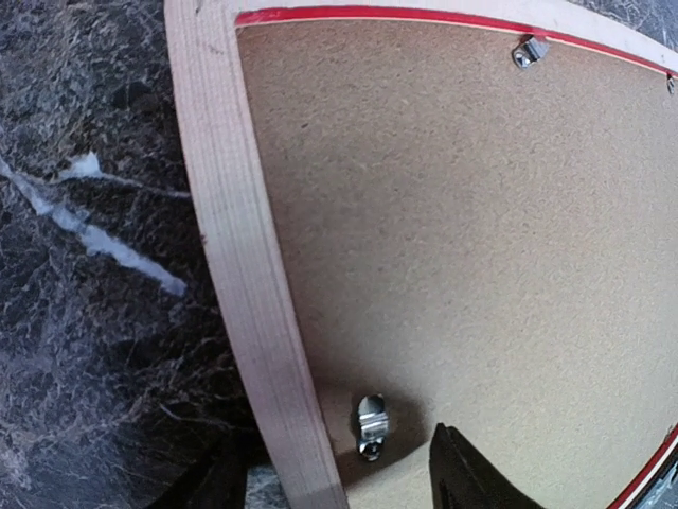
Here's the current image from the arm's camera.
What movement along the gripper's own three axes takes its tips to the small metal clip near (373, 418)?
right by 1.0 centimetres, then up by 0.4 centimetres, then forward by 0.8 centimetres
